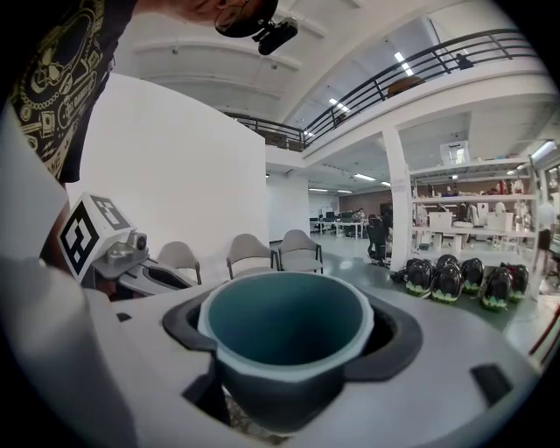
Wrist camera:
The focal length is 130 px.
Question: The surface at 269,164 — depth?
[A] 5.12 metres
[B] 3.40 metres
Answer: [B] 3.40 metres

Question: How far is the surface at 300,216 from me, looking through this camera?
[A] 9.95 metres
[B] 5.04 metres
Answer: [B] 5.04 metres

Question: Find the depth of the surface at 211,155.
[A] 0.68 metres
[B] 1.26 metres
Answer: [B] 1.26 metres

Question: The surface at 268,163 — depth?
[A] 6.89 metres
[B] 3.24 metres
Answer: [B] 3.24 metres

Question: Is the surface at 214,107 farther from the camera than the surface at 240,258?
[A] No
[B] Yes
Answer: [B] Yes

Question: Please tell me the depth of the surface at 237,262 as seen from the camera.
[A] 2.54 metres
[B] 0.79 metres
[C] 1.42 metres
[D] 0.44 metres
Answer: [C] 1.42 metres

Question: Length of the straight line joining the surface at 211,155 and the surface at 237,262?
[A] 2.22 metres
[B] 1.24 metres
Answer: [B] 1.24 metres

